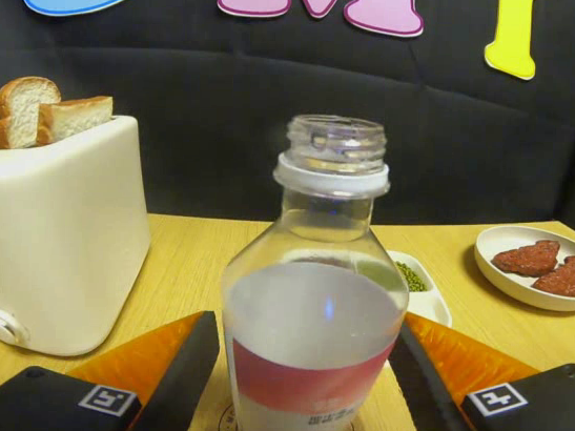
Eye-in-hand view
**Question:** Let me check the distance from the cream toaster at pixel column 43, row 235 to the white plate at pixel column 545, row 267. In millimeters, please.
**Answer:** Roughly 473 millimeters

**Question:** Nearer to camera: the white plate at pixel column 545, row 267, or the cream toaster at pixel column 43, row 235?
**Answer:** The cream toaster

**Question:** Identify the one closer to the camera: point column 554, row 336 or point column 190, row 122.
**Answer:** Point column 554, row 336

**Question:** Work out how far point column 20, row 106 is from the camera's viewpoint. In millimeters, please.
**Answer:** Roughly 198 millimeters

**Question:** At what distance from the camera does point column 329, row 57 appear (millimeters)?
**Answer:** Roughly 473 millimeters

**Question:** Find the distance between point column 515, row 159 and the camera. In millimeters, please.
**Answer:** Roughly 635 millimeters

